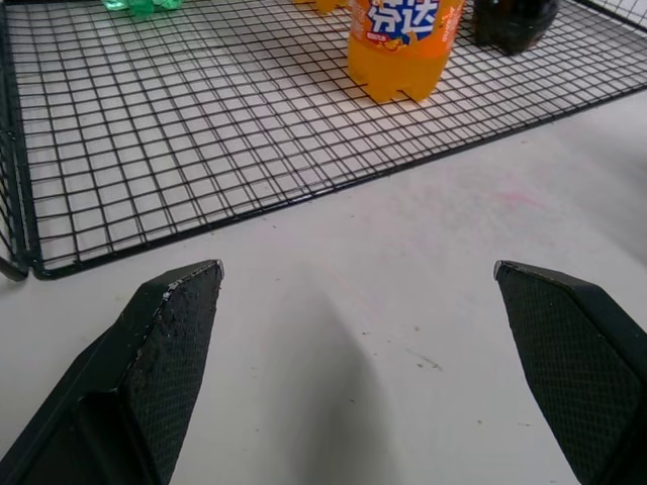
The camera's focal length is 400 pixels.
From the camera, how far is the point at <7, 123> in cm? Answer in JSON. Answer: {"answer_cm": 21.5}
Who is nearer to the camera, the point at <627, 282> or the point at <280, 47>? Answer in JSON. Answer: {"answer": "point at <627, 282>"}
Could you work out the distance between the point at <110, 345> and the point at <627, 282> in cm? Answer in JSON. Answer: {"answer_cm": 20.7}
Camera distance of the point at <569, 119> in cm? Answer in JSON. Answer: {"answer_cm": 26.4}
Check: the point at <543, 89> nearer than 20 cm to camera? Answer in JSON. Answer: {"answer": false}
Say the depth of the point at <593, 261>. I need it in cm. Answer in JSON. Answer: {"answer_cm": 18.6}
